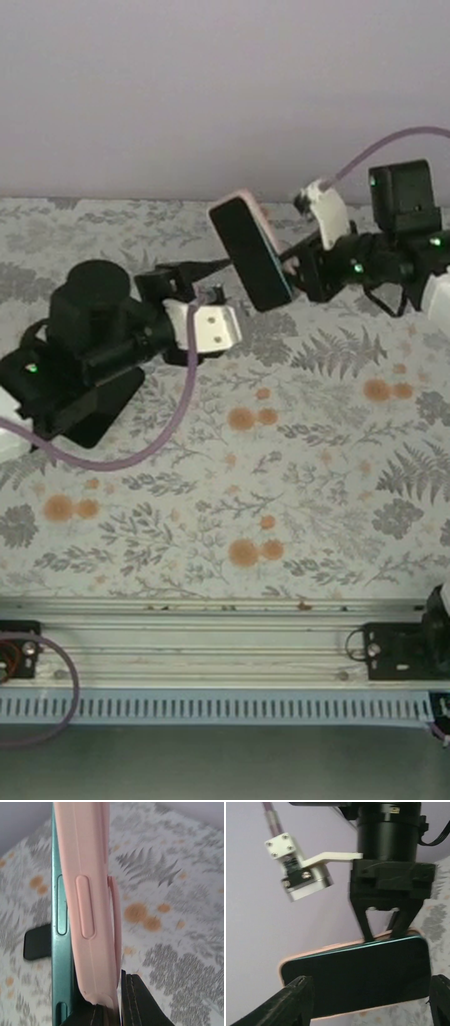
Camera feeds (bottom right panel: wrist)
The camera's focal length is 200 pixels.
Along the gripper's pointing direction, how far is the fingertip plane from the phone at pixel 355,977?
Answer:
Around 8.1 centimeters.
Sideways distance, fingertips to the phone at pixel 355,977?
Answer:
1.4 centimeters to the left.
